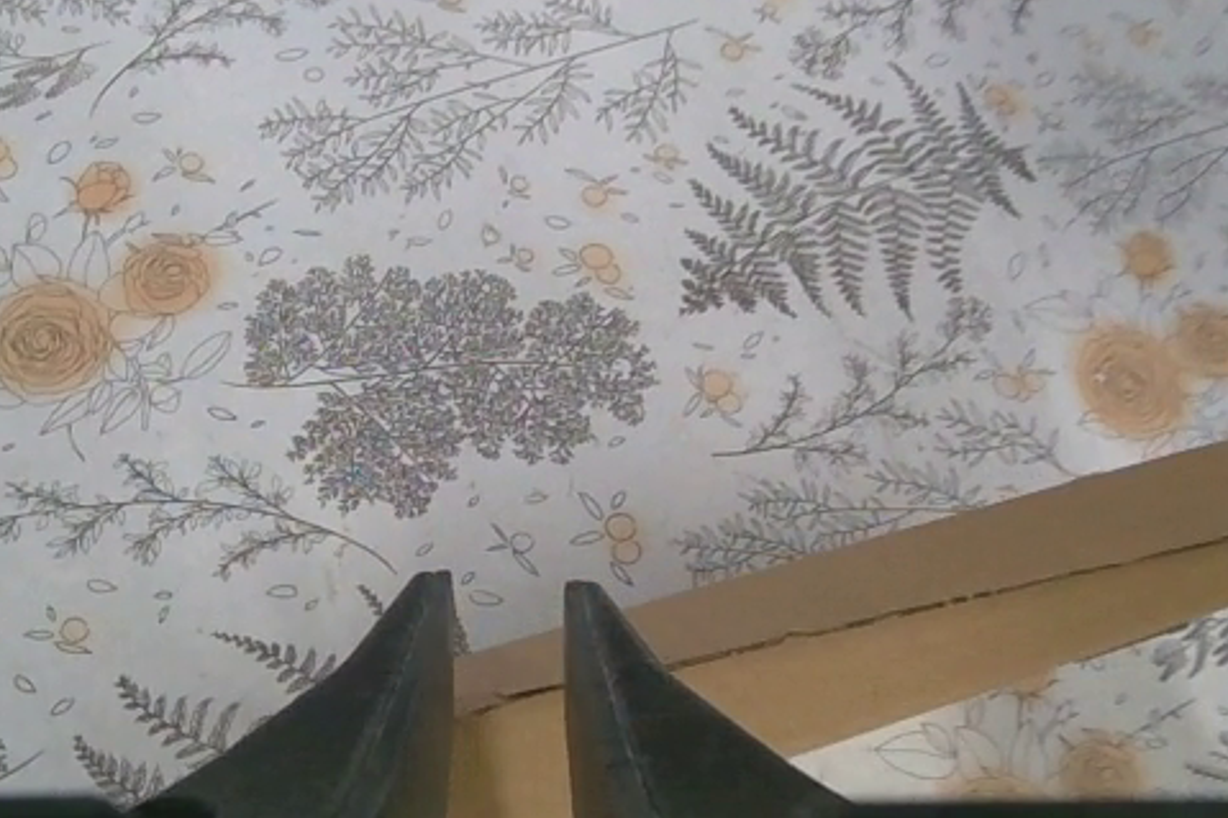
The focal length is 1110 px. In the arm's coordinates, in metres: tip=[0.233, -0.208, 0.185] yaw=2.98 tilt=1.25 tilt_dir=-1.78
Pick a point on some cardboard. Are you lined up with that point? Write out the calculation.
Cardboard: at (875, 632)
Spot straight below the gripper: (483, 665)
Error right in the image ~ 0.071 m
Error up in the image ~ 0.007 m
Image right, in the arm's axes = (cos(yaw), sin(yaw)) = (cos(2.98), sin(2.98)) = (-0.987, 0.161)
Image up, in the arm's axes = (-sin(yaw), cos(yaw)) = (-0.161, -0.987)
Move = error right * image right + error up * image up = 0.071 * (-0.987, 0.161) + 0.007 * (-0.161, -0.987) = (-0.071, 0.005) m
New position = tip + move = (0.233, -0.208) + (-0.071, 0.005) = (0.162, -0.203) m
Length of the move = sqrt((-0.071)**2 + 0.005**2) = 0.071 m
Lined up (within 0.02 m)? 0.071 >= 0.02, so no
